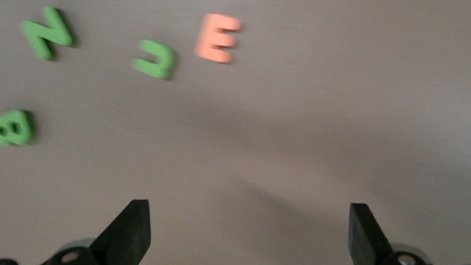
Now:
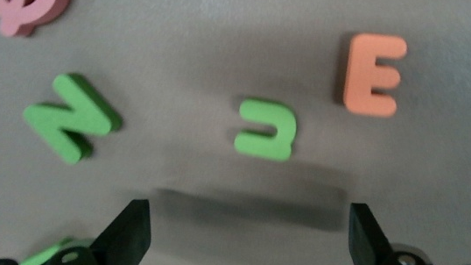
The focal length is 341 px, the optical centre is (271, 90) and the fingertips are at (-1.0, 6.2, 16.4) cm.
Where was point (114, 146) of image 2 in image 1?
[70, 55]
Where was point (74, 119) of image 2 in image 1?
[50, 33]
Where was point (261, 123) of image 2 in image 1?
[150, 54]
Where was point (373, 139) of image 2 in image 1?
[212, 74]
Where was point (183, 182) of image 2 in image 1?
[103, 82]
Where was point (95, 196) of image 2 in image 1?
[51, 83]
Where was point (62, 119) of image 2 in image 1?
[42, 31]
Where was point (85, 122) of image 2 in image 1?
[56, 36]
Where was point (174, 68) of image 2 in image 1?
[112, 16]
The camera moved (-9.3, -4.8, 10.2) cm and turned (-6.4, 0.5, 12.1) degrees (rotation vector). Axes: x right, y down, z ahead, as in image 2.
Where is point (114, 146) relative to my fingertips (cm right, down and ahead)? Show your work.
Same point in image 1: (70, 55)
Lens distortion: small
Without the rotation = (70, 55) rotated by (6.4, -0.5, -12.1) degrees = (57, 60)
Shift in y = 60 - 146 = -86 px
Pixels from centre = 60 - 90 = -30 px
Depth = (focal length · move down - pixels from centre · move ahead) / shift = (341 · (-4.8) - (-30) · 10.2) / (-86) = (-1636.8 - (-306)) / (-86) = -1330.8 / (-86) = 15.5 cm
Right of the camera = (x - centre x) · depth / focal length = (114 - 271) · 15.5 / 341 = -7.1 cm
Down from the camera = (y - centre y) · depth / focal length = (146 - 90) · 15.5 / 341 = 2.5 cm
Offset = (right, down, depth) - fingertips = (-7.1, 2.5, 15.5) - (-1.0, 6.2, 16.4) = (-6.1, -3.7, -0.9) cm
Would the fingertips close on that exact spot? no
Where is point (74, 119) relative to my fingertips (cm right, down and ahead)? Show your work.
Same point in image 1: (50, 33)
Lens distortion: small
Without the rotation = (50, 33) rotated by (6.4, -0.5, -12.1) degrees = (31, 42)
Shift in y = 42 - 119 = -77 px
Pixels from centre = 42 - 90 = -48 px
Depth = (focal length · move down - pixels from centre · move ahead) / shift = (341 · (-4.8) - (-48) · 10.2) / (-77) = (-1636.8 - (-489.6)) / (-77) = -1147.2 / (-77) = 14.9 cm
Right of the camera = (x - centre x) · depth / focal length = (74 - 271) · 14.9 / 341 = -8.6 cm
Down from the camera = (y - centre y) · depth / focal length = (119 - 90) · 14.9 / 341 = 1.3 cm
Offset = (right, down, depth) - fingertips = (-8.6, 1.3, 14.9) - (-1.0, 6.2, 16.4) = (-7.6, -4.9, -1.5) cm
Would the fingertips close on that exact spot? no
